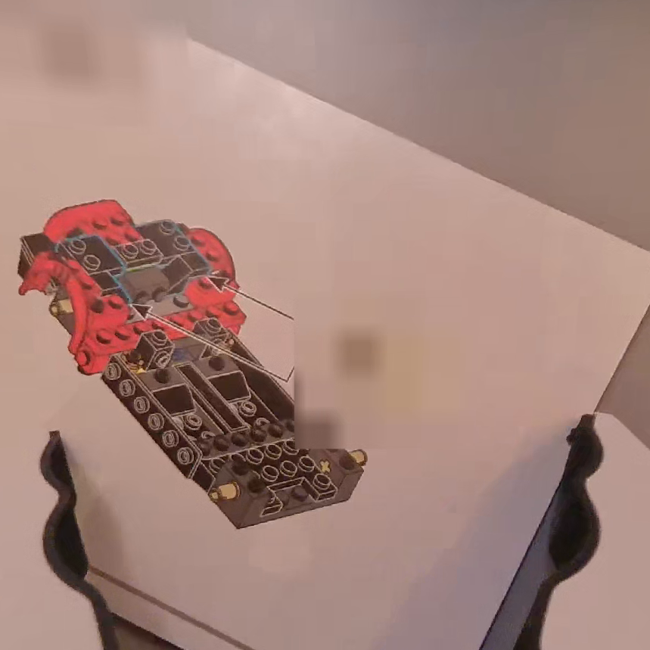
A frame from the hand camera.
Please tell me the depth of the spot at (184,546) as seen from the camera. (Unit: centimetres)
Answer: 13.0
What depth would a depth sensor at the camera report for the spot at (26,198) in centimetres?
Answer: 15.4
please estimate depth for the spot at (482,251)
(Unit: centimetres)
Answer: 14.8
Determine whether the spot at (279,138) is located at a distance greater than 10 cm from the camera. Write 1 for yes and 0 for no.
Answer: 1
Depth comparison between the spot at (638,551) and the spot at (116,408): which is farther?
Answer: spot at (116,408)
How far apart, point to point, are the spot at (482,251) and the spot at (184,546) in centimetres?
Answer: 9.7
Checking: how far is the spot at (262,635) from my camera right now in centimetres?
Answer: 12.4
